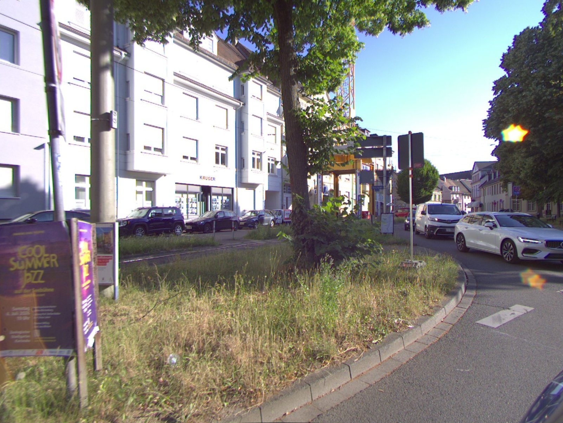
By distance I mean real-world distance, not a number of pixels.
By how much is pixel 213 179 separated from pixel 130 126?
839 centimetres

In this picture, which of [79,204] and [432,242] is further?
[79,204]

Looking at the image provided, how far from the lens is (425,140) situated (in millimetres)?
7611

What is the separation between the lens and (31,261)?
28.8ft

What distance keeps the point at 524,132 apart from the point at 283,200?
72.2 feet

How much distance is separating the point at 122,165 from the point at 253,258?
16183 mm

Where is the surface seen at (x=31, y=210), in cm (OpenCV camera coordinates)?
(-1024, -4, 1430)

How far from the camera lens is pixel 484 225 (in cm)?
1142

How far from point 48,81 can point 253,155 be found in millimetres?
30351

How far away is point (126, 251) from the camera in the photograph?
36.2ft

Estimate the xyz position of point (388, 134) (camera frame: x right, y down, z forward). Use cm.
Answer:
(501, -343, 1624)

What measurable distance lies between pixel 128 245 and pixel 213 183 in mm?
17746

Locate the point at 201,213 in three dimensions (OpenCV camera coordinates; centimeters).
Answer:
(-537, 12, 2356)

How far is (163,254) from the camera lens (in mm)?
11299

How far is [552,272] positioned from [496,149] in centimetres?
5108

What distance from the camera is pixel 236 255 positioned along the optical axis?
9495 mm

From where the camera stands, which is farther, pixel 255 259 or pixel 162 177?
pixel 162 177

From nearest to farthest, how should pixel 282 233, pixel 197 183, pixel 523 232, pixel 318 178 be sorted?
1. pixel 282 233
2. pixel 523 232
3. pixel 197 183
4. pixel 318 178

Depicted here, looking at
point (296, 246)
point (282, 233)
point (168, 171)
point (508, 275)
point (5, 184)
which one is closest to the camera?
point (282, 233)

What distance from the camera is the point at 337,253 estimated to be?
6.60 meters

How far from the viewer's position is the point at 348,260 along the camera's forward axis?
7.32 m

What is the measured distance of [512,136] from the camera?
23.4m

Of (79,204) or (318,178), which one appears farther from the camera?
(318,178)
